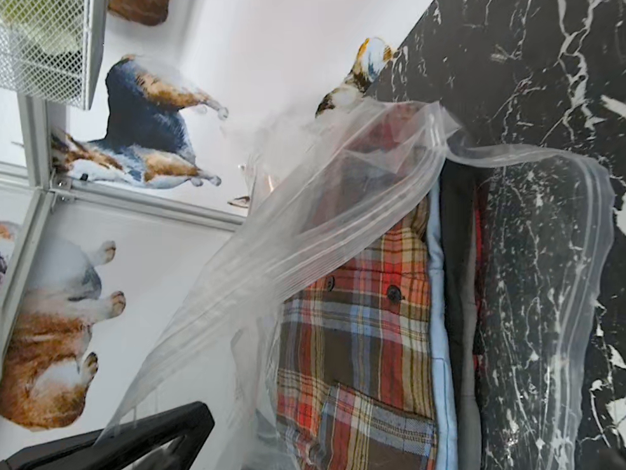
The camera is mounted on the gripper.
Find any shirt and give the pixel.
Answer:
(357,354)
the depth at pixel (412,341) in centimeters?
Answer:
29.6 cm
